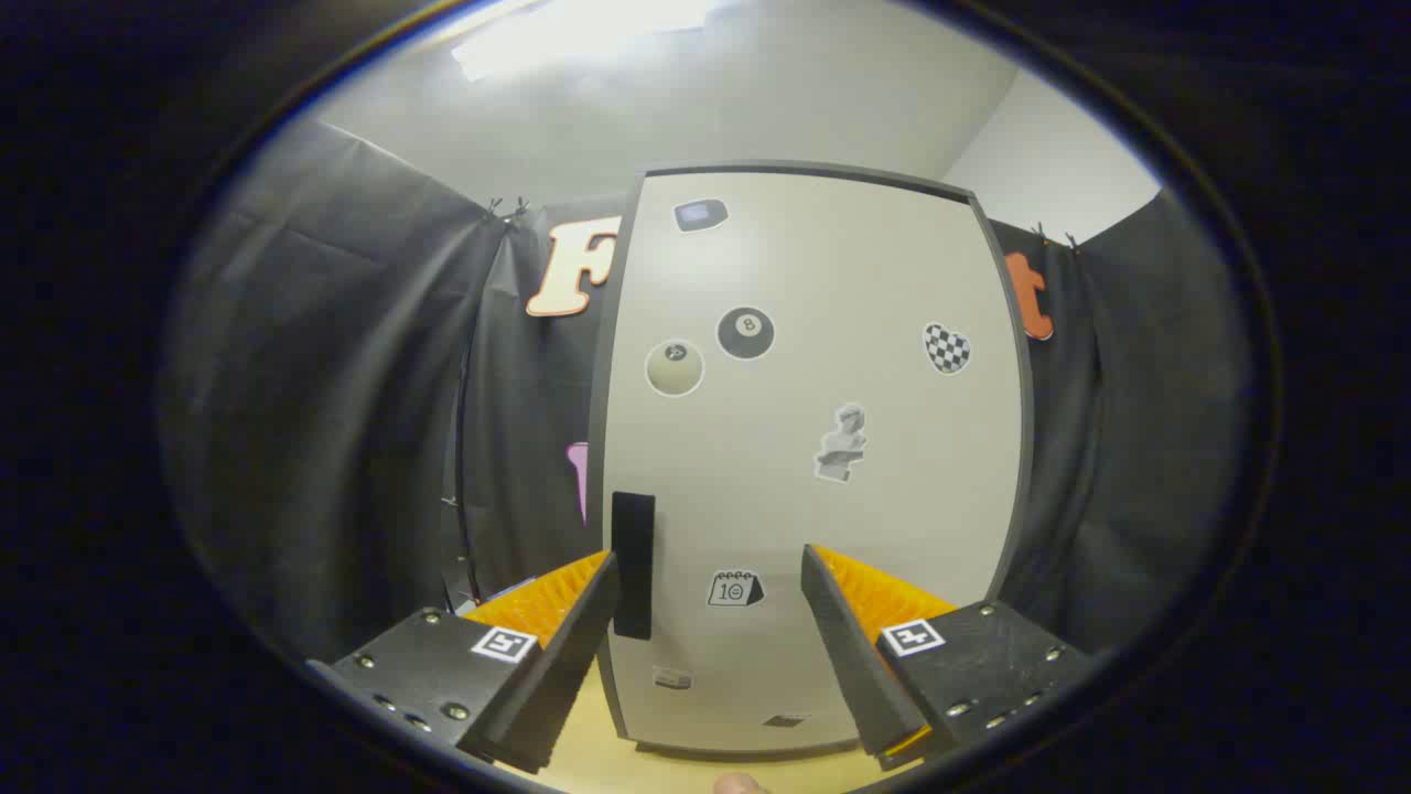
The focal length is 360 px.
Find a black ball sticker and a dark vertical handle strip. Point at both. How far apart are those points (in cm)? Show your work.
Black ball sticker: pixel (746, 326), depth ≈ 26.5 cm
Dark vertical handle strip: pixel (634, 505), depth ≈ 24.6 cm
Offset across the image ≈ 17.1 cm
Depth offset = 26.5 − 24.6 = 1.9 cm
Distance = √(offset across the image² + depth offset²) = √(17.1² + 1.9²) = 17.2 cm
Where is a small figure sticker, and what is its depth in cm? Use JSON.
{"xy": [844, 442], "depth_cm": 24.5}
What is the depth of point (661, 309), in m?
0.277
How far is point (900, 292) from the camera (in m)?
0.250
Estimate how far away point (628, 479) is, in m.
0.264
